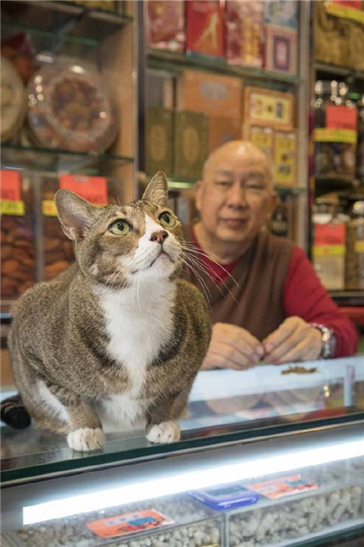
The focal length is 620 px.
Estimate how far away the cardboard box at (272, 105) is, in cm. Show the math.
Edge pixels: (244, 108), (294, 108)
Real span: about 21.1 cm
Apparent span = 294 - 244 = 50 px
Distance from the camera = focal length * real span / apparent span = 620 * 21.1 / 50 = 261.6 cm
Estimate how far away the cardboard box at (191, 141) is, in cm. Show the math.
Edge pixels: (191, 111), (190, 182)
Real span: about 27.2 cm
Apparent span = sqrt((191 - 190)^2 + (182 - 111)^2) = 71 px
Distance from the camera = focal length * real span / apparent span = 620 * 27.2 / 71 = 237.5 cm
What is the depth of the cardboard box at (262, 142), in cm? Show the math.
Edge pixels: (270, 127), (270, 161)
Real span: about 14.0 cm
Apparent span = 161 - 127 = 34 px
Distance from the camera = focal length * real span / apparent span = 620 * 14.0 / 34 = 255.3 cm
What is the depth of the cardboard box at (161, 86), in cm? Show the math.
Edge pixels: (159, 70), (159, 107)
Real span: about 14.4 cm
Apparent span = 107 - 70 = 37 px
Distance from the camera = focal length * real span / apparent span = 620 * 14.4 / 37 = 241.3 cm
